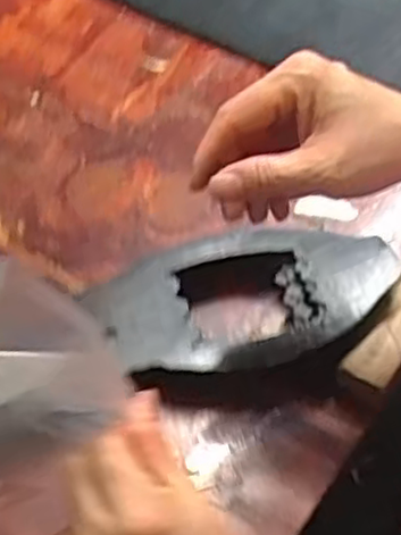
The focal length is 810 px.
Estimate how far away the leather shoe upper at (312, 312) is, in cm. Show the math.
Opposite edges: (91, 314), (400, 262)
Real size ~ 21.0 cm
Apparent size = sqrt((400 - 91)**2 + (314 - 262)**2) = 313 px
Depth = focal length * real size / apparent size = 810 * 21.0 / 313 = 54.3 cm
